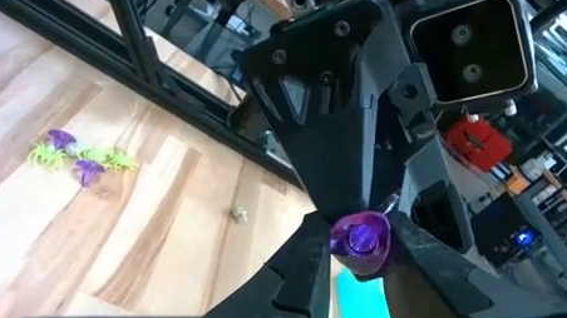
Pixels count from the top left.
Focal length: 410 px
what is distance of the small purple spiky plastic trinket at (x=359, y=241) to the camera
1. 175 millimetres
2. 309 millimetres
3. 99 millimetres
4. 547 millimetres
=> 3
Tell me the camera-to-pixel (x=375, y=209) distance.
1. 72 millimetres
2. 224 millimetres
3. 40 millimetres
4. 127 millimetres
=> 4
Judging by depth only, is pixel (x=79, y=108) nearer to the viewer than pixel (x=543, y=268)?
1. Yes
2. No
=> 1
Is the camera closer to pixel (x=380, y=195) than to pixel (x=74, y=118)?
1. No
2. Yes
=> 2
